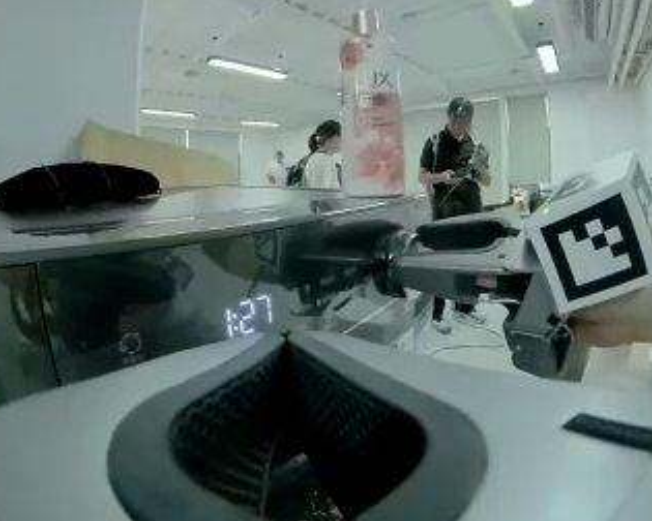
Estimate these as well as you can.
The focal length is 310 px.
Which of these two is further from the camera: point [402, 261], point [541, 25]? point [541, 25]
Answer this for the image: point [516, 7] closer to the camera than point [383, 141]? No.
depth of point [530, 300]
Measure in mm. 191
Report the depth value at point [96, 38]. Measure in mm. 947
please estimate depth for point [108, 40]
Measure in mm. 996
